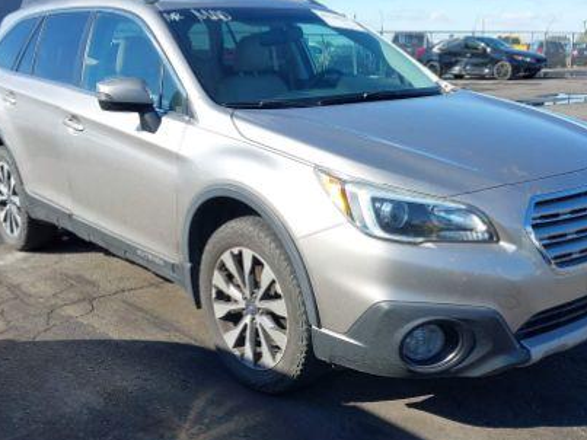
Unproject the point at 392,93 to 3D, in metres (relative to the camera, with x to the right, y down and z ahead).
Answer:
(0.56, -0.71, 4.29)

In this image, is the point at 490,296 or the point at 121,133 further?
the point at 121,133

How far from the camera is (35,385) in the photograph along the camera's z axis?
151 inches

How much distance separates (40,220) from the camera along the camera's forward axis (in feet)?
18.9

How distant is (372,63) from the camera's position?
184 inches

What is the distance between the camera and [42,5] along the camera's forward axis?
5.60m

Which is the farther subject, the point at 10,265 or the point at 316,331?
the point at 10,265

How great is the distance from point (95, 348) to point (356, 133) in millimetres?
1948

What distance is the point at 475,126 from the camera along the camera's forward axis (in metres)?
3.70

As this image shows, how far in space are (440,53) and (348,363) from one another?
25.5 m

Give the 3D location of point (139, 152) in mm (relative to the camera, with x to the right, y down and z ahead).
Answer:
(-828, -362, 4137)

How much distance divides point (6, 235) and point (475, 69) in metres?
22.5

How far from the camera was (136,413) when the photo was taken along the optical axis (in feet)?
11.5

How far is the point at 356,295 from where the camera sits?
117 inches

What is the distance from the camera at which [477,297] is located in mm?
2893

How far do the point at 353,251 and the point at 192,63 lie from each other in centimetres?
158

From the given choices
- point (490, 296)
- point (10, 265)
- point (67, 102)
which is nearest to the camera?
point (490, 296)

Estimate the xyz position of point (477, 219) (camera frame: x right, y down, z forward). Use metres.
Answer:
(0.72, 0.00, 2.94)

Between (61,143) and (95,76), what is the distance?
20.4 inches

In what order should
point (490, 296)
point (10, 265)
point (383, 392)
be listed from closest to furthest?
1. point (490, 296)
2. point (383, 392)
3. point (10, 265)

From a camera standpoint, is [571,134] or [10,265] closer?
[571,134]

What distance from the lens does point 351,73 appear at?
4.45m

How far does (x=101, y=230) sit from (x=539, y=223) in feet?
8.91
